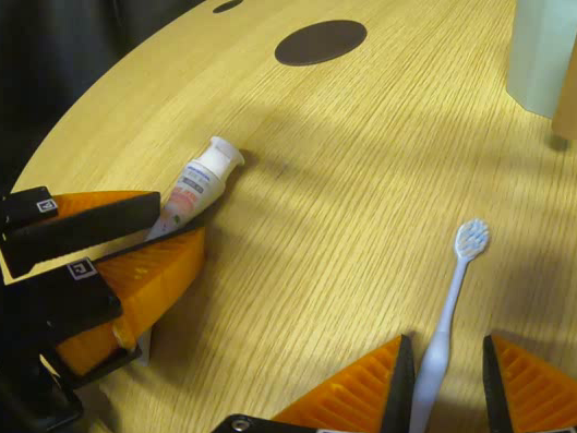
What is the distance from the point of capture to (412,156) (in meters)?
0.214

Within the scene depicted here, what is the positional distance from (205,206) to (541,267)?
21.3 cm

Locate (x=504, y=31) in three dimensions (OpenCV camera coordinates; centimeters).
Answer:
(19.5, -21.4, 25.2)

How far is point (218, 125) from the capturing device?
0.312 meters

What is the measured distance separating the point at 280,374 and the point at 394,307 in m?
0.078

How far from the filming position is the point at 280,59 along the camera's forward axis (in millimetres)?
337

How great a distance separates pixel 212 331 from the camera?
0.685ft

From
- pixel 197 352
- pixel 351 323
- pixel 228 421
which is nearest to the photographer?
pixel 228 421

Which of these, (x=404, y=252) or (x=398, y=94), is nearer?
(x=404, y=252)

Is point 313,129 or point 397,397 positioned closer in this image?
point 397,397

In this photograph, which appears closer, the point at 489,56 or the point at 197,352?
the point at 197,352

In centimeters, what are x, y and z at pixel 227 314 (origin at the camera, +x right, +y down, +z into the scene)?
(-4.3, 6.7, 21.1)

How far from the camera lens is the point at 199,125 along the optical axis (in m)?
0.328

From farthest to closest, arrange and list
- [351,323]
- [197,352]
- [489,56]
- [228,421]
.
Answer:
[489,56] → [197,352] → [351,323] → [228,421]

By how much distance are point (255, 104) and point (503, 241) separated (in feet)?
0.812

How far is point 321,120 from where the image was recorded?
10.48 inches

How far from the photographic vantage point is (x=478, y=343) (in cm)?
14.1

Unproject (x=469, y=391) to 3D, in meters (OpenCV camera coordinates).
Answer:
(0.075, 0.098, 0.132)

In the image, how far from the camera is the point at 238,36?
424 mm

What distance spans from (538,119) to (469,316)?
0.544 feet

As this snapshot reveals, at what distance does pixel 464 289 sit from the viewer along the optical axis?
158 mm

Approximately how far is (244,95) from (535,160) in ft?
0.876
